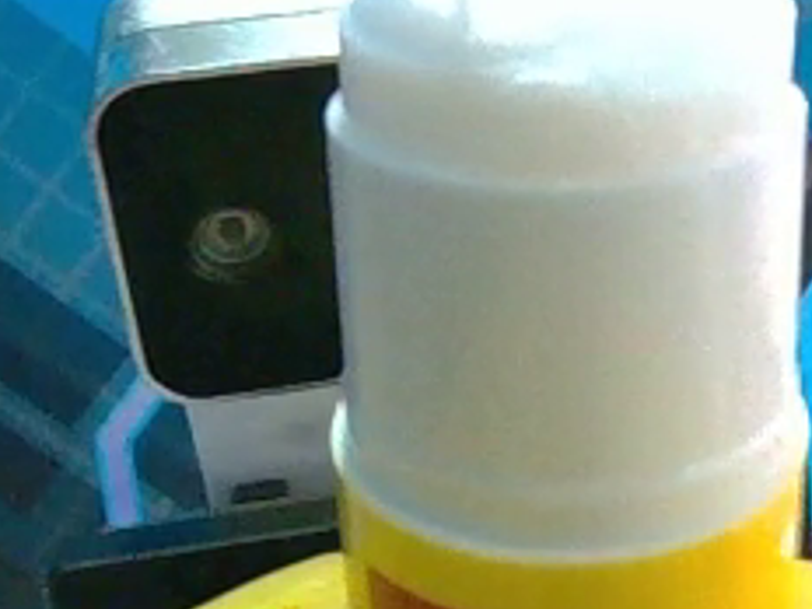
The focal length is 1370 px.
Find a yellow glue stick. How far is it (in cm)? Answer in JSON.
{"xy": [568, 113], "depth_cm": 5.8}
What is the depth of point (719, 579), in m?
0.065
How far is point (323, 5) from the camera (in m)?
0.141
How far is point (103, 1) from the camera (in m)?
0.689
